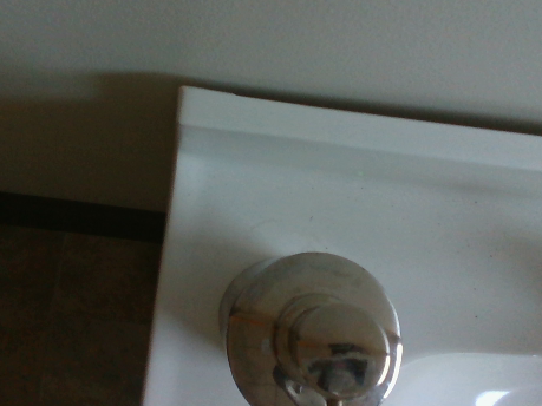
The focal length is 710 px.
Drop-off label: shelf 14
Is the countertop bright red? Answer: No, it's white.
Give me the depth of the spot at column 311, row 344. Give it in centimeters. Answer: ~22.1 cm
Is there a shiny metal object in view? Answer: Yes, there is a shiny round metal object near the bottom.
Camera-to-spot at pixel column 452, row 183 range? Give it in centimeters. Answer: ~42.0 cm
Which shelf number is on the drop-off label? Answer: The label says shelf 14.
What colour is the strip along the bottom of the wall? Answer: Black or very dark
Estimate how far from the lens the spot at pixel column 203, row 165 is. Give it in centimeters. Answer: ~41.6 cm
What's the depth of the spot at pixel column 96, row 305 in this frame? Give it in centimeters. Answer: ~122.3 cm
